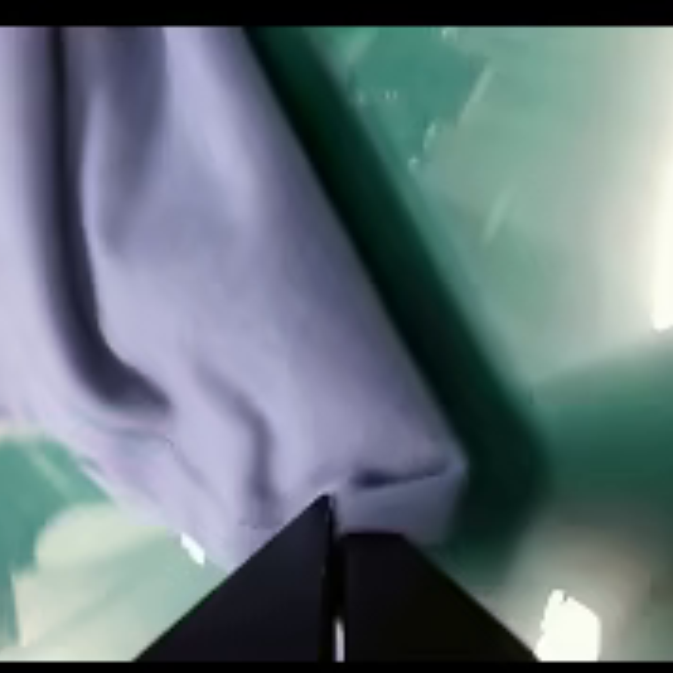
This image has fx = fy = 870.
Question: distance from camera to point (x=311, y=527)? Reply in plain English.
Answer: The camera is 5.8 inches from point (x=311, y=527).

Question: what is distance of point (x=463, y=591) to the camera
Reply in plain English.
Answer: It's about 4.8 inches away.

Question: Along the viewing direction, how far away is point (x=444, y=610)? Reply in plain English.
Answer: It's roughly 4.6 inches from the lens.

Question: From the camera, how far is point (x=391, y=565)? Reply in plain English.
Answer: Looks like 5.2 inches.

Question: Where along the depth axis is point (x=398, y=576), counting from the camera? Reply in plain English.
Answer: Around 5.0 inches.

Question: How far into the scene is point (x=395, y=553), counting from the camera? Reply in plain English.
Answer: It's roughly 5.4 inches from the lens.

